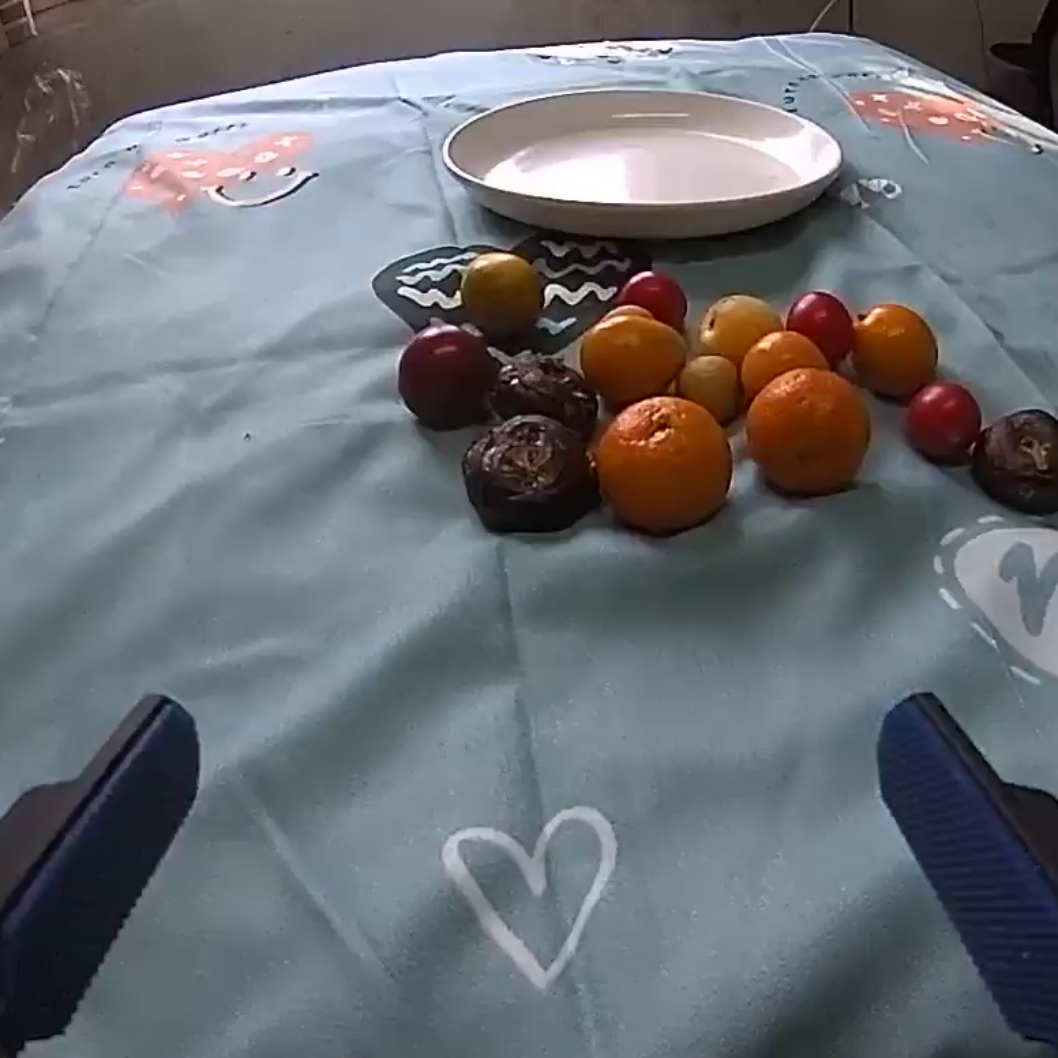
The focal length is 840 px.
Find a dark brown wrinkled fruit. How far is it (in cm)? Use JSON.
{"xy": [531, 477], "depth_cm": 28.1}
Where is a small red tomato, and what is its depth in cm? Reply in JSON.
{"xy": [940, 416], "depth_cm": 29.4}
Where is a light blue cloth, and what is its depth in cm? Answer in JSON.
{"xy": [537, 933], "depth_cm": 16.7}
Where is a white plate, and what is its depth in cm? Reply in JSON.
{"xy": [599, 158], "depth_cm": 54.9}
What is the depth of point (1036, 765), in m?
0.182
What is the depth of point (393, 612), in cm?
26.0
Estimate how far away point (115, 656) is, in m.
0.247
